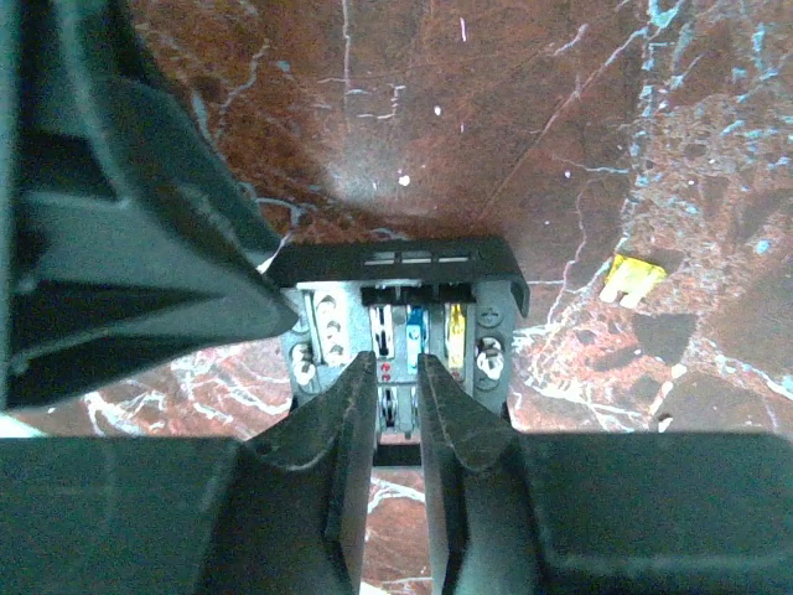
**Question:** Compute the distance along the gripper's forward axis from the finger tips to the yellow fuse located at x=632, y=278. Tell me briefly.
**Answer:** 3.9 centimeters along the approach axis.

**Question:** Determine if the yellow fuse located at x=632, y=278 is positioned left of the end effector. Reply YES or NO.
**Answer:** NO.

